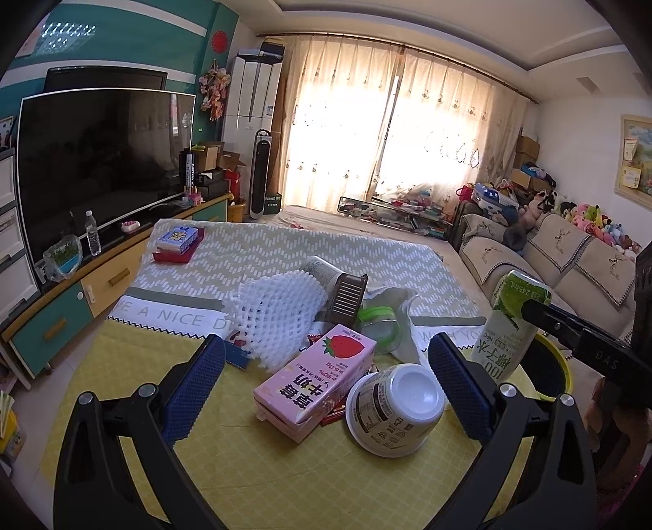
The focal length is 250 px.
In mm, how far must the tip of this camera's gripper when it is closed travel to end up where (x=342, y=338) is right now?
121

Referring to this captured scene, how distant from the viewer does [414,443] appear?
16.8 centimetres

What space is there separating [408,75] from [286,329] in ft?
9.989

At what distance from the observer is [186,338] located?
25.2 centimetres

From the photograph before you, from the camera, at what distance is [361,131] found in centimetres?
251.6

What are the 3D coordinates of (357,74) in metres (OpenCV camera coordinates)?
(0.385, -2.197, 2.188)

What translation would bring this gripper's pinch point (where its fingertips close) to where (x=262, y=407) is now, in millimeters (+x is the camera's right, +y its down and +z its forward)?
(-51, 82, 53)

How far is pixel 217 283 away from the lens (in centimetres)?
35.7

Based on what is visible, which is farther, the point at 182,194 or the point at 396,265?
the point at 182,194

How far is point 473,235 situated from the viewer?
199.4cm

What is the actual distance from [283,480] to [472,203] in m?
2.762

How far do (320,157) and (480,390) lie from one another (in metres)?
2.985

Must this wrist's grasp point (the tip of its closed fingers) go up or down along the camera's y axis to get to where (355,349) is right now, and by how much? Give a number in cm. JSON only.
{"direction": "down", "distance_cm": 4.2}

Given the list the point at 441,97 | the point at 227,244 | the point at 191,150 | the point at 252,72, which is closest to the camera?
the point at 227,244

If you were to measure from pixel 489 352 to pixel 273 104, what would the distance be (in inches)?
109.63

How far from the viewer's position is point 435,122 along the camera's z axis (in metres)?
2.290

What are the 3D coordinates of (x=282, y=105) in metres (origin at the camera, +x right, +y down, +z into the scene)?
(-0.479, -1.895, 2.443)

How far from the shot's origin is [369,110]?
2384mm

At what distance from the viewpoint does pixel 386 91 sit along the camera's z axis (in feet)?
7.345

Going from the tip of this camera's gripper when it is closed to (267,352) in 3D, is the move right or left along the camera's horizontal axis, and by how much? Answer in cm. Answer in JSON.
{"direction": "left", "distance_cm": 5.5}

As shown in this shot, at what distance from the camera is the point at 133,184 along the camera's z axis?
126.3 cm

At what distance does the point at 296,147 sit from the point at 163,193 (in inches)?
66.10

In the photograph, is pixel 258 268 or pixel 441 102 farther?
pixel 441 102

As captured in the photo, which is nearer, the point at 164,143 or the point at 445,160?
the point at 164,143

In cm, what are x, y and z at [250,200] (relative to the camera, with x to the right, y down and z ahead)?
(-76.3, -71.0, 245.1)

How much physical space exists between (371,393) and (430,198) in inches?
115.89

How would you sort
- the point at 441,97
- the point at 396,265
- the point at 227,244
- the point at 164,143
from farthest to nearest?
the point at 441,97
the point at 164,143
the point at 396,265
the point at 227,244
